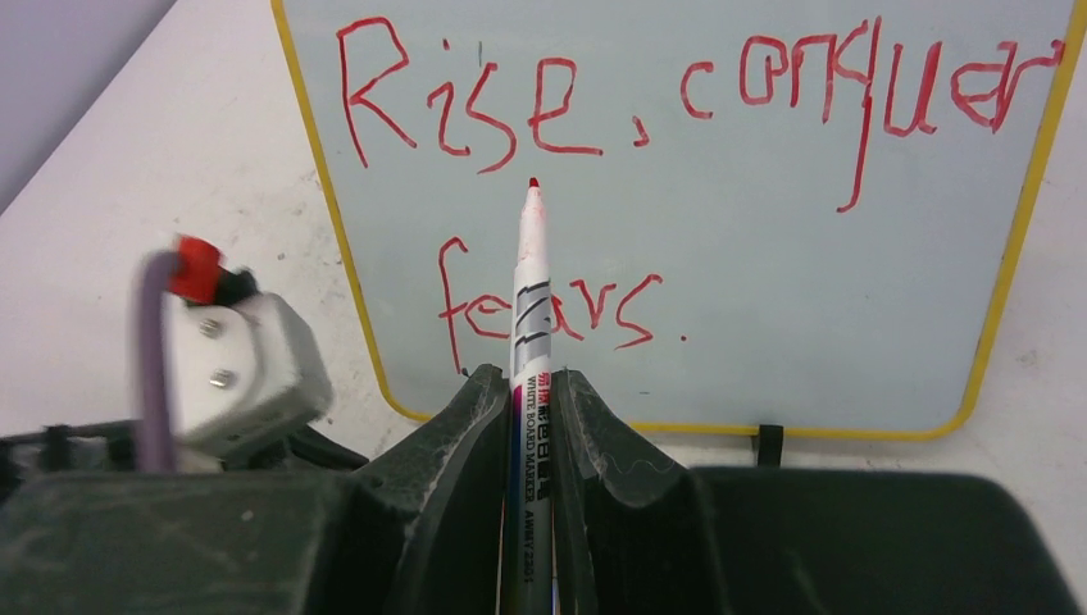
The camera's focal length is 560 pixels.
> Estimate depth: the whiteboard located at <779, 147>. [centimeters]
25.6
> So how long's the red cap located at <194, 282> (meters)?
0.019
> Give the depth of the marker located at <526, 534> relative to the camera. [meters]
0.106
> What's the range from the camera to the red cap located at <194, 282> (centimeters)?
17.5
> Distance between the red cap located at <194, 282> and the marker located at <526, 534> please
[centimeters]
13.7
